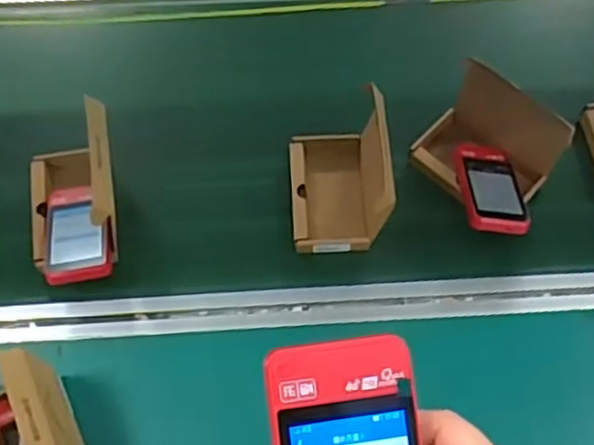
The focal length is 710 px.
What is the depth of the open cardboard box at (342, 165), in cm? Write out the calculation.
Opposite edges: (369, 85), (375, 240)
True size: about 16.7 cm
Size in the image = sqrt((375 - 369)^2 + (240 - 85)^2) = 155 px
Depth = focal length * true size / size in the image = 710 * 16.7 / 155 = 76.5 cm
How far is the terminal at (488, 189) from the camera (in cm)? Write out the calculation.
Opposite edges: (479, 144), (503, 234)
True size: about 10.4 cm
Size in the image = sqrt((503 - 479)^2 + (234 - 144)^2) = 93 px
Depth = focal length * true size / size in the image = 710 * 10.4 / 93 = 79.4 cm
